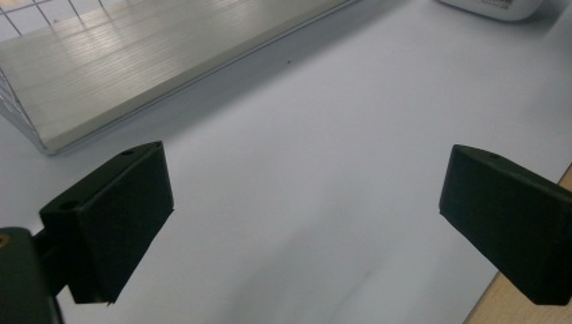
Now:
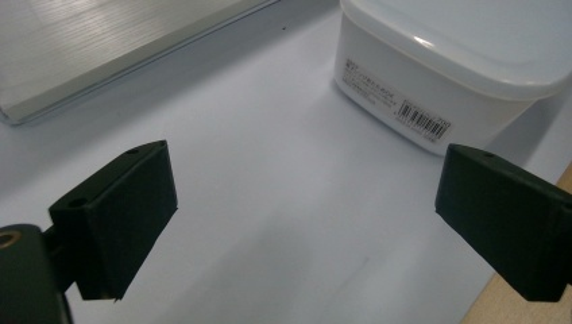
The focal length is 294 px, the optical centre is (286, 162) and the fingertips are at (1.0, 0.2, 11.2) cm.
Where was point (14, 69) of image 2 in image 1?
[52, 106]
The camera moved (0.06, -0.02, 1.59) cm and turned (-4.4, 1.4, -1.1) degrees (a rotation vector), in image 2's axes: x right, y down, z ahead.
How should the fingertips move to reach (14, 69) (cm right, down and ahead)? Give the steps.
Match in image 1: (52, 106)
Lens distortion: small
Corrected for the turn = (52, 106) rotated by (4.4, -1.4, 1.1) degrees = (37, 76)
Parallax in x = 37 - 14 = 23 px
Pixels from centre = 37 - 286 = -249 px
Depth = (focal length · move right - pixels from centre · move ahead) / parallax = (294 · 0.06 - (-249) · 1.59) / 23 = (17.64 - (-395.91)) / 23 = 413.55 / 23 = 18.0 cm
Right of the camera = (x - centre x) · depth / focal length = (14 - 286) · 18.0 / 294 = -16.7 cm
Down from the camera = (y - centre y) · depth / focal length = (69 - 162) · 18.0 / 294 = -5.7 cm
From the fingertips = (right, down, depth) - fingertips = (-16.7, -5.7, 18.0) - (1.0, 0.2, 11.2) = (-17.7, -5.9, 6.8) cm
Between the fingers? no
